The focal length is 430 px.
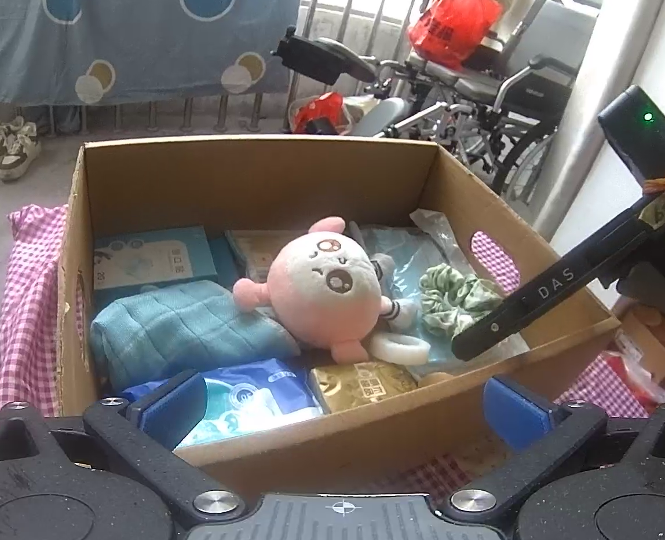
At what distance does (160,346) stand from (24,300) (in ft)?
0.405

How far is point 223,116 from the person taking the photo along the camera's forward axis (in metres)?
1.671

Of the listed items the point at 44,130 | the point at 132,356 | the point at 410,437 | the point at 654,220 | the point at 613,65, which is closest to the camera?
the point at 654,220

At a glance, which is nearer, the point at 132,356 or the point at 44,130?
the point at 132,356

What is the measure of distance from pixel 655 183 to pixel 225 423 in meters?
0.276

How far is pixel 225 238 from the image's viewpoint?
420 mm

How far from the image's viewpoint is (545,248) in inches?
14.03

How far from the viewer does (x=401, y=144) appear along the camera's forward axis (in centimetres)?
44.0

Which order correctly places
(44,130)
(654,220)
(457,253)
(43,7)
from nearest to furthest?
(654,220) → (457,253) → (43,7) → (44,130)

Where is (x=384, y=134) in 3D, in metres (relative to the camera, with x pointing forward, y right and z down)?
(1.087, 0.134, -0.351)

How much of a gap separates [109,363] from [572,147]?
1.137 m

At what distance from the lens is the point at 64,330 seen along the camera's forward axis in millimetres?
184

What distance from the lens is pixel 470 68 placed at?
1374 mm

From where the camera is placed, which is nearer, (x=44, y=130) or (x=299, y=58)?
(x=299, y=58)

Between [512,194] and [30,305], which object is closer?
[30,305]

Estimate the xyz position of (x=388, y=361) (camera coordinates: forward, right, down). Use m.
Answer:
(0.328, 0.043, 0.070)

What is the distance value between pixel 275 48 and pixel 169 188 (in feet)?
4.527

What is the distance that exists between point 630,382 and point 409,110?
0.923 m

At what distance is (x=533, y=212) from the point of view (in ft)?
3.855

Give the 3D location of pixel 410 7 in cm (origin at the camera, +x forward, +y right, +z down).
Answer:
(158.8, 32.1, -111.3)

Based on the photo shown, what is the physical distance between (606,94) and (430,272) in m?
0.861

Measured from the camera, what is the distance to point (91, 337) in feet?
0.865

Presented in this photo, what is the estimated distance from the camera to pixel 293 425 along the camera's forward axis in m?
0.174
